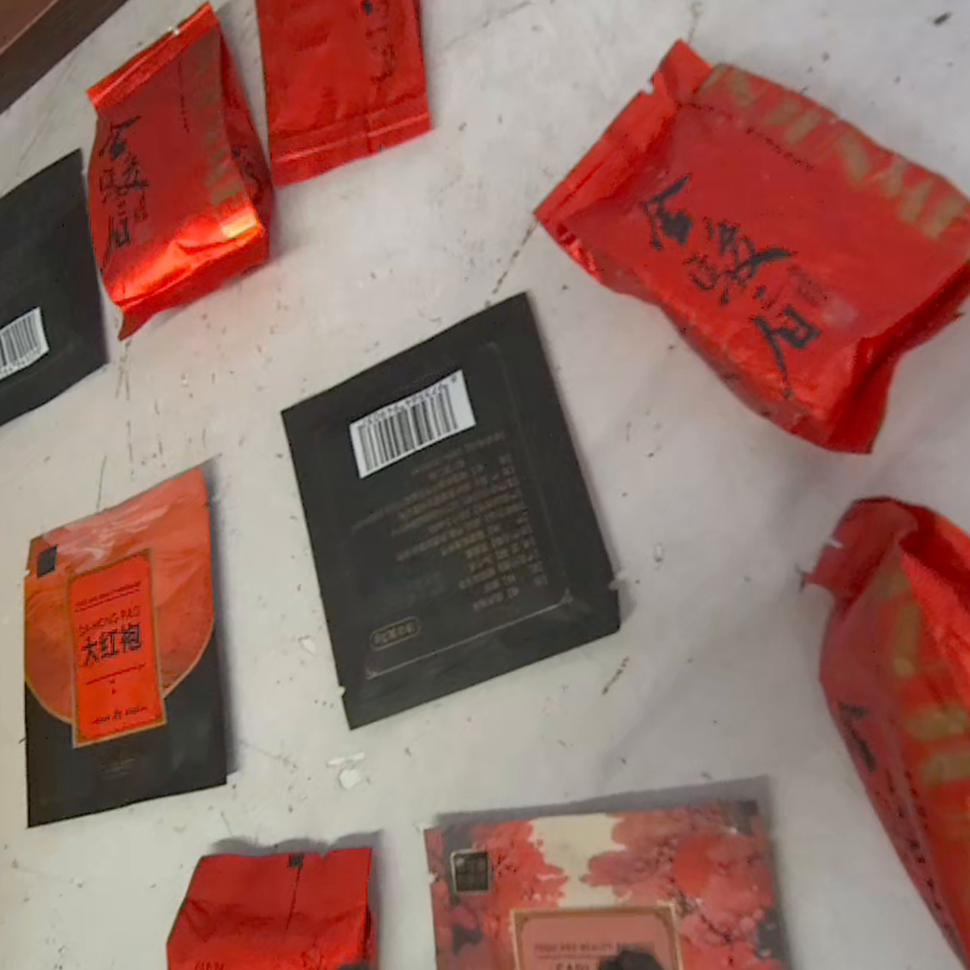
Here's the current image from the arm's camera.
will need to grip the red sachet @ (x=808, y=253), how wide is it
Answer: Approximately 2.2 inches
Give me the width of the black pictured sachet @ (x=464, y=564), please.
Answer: Approximately 3.1 inches
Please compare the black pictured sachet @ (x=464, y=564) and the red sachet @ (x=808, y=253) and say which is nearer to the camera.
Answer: The red sachet
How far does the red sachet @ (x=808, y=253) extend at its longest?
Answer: Approximately 3.4 inches
